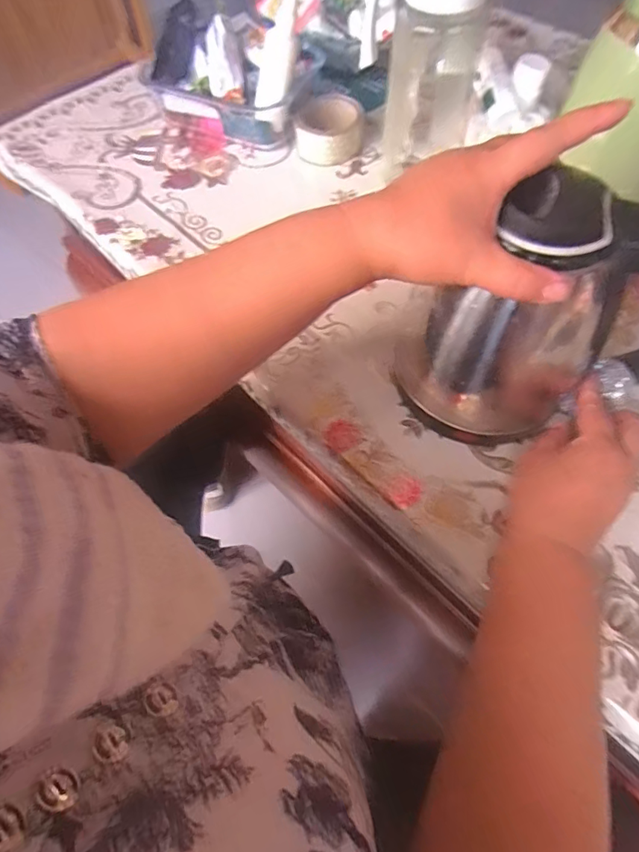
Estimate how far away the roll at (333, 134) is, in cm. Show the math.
Opposite edges: (329, 93), (329, 166)
Physical span ≈ 9.5 cm
Span in the image = 166 - 93 = 73 px
Focal length ≈ 470 px
Depth = focal length × physical span / span in the image = 470 × 9.5 / 73 = 61.2 cm
